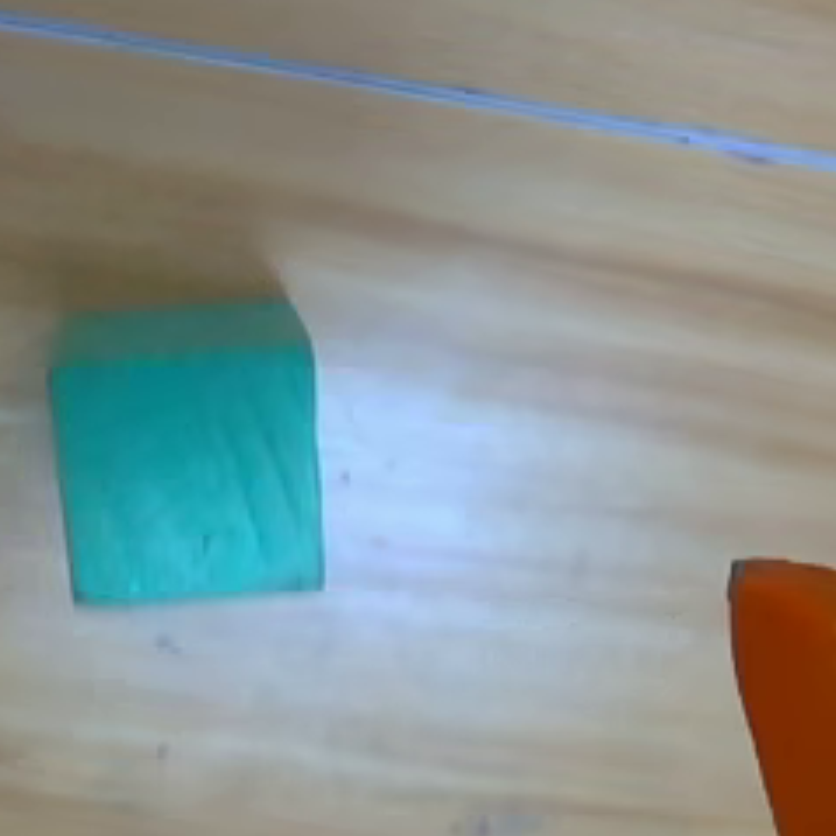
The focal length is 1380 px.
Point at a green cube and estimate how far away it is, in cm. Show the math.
Pixel: (190, 449)
Endpoints: (57, 464), (315, 441)
Apparent span = √((315 − 57)² + (464 − 441)²) = 259 px
True span ≈ 3.9 cm
Distance = focal length × true span / apparent span = 1380 × 3.9 / 259 = 20.8 cm
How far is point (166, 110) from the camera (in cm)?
23.2
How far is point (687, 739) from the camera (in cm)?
28.0
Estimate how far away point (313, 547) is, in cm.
21.7
